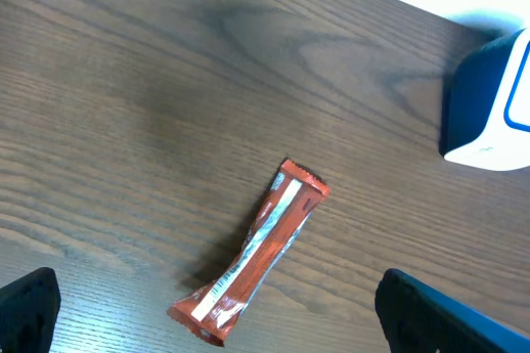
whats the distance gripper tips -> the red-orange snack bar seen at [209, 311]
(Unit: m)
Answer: 0.179
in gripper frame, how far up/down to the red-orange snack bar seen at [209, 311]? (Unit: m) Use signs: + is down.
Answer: 0.140
